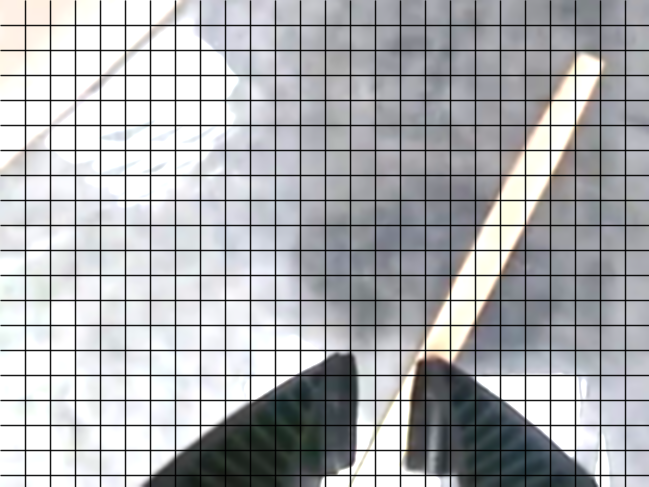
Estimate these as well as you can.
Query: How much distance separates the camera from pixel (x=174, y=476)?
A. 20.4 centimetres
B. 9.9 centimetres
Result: B
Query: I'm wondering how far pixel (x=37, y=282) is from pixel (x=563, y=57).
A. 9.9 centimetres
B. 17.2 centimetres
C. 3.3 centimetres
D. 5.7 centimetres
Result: A
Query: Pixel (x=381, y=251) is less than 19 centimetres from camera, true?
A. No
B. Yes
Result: B
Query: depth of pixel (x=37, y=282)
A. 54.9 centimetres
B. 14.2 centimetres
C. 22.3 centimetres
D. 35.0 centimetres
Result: B
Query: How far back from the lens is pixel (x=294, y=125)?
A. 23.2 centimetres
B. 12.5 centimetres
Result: B
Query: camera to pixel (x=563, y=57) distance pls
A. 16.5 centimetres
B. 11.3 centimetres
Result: B
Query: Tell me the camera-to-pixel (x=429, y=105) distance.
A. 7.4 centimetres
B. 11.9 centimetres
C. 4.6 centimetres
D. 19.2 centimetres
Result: B
